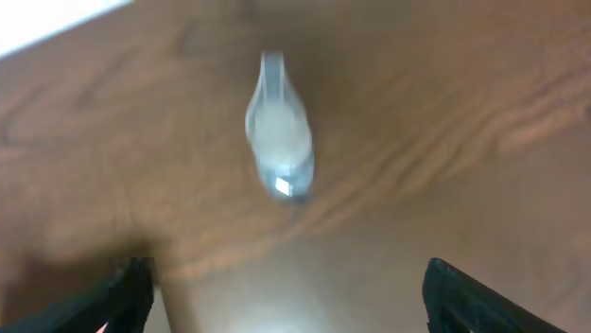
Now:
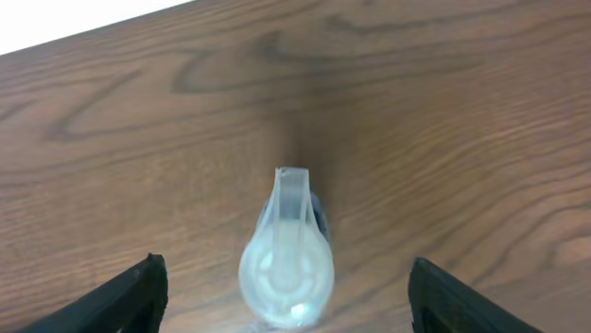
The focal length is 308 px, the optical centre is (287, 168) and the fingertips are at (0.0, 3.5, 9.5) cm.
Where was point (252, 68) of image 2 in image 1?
[236, 26]
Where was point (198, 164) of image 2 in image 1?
[203, 112]
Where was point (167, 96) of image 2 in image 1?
[169, 62]
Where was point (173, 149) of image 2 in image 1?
[181, 103]
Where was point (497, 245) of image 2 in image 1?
[453, 143]
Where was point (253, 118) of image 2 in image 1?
[244, 69]
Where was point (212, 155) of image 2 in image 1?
[214, 104]
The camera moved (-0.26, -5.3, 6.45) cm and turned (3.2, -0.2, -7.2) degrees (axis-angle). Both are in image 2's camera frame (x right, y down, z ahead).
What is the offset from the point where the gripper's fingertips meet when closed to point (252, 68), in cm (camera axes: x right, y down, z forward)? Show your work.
Same point in image 1: (236, 26)
Lens distortion: small
Corrected for the turn = (236, 26) rotated by (-3.2, 0.2, 7.2) degrees = (255, 41)
Shift in y = 41 - 68 = -27 px
Pixels from centre = 41 - 168 = -127 px
Depth = (focal length × move down - pixels from centre × move ahead) / shift = (308 × (-5.3) - (-127) × 6.45) / (-27) = (-1632.4 - (-819.15)) / (-27) = -813.25 / (-27) = 30.1 cm
Right of the camera = (x - centre x) × depth / focal length = (252 - 287) × 30.1 / 308 = -3.4 cm
Down from the camera = (y - centre y) × depth / focal length = (68 - 168) × 30.1 / 308 = -9.8 cm
Offset = (right, down, depth) - fingertips = (-3.4, -9.8, 30.1) - (0.0, 3.5, 9.5) = (-3.4, -13.3, 20.6) cm
Between the fingers? no
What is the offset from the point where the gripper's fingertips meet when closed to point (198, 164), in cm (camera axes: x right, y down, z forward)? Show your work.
Same point in image 1: (203, 112)
Lens distortion: small
Corrected for the turn = (203, 112) rotated by (-3.2, 0.2, 7.2) degrees = (211, 120)
Shift in y = 120 - 164 = -44 px
Pixels from centre = 120 - 168 = -48 px
Depth = (focal length × move down - pixels from centre × move ahead) / shift = (308 × (-5.3) - (-48) × 6.45) / (-44) = (-1632.4 - (-309.6)) / (-44) = -1322.8 / (-44) = 30.1 cm
Right of the camera = (x - centre x) × depth / focal length = (198 - 287) × 30.1 / 308 = -8.7 cm
Down from the camera = (y - centre y) × depth / focal length = (164 - 168) × 30.1 / 308 = -0.4 cm
Offset = (right, down, depth) - fingertips = (-8.7, -0.4, 30.1) - (0.0, 3.5, 9.5) = (-8.7, -3.9, 20.6) cm
Between the fingers? no
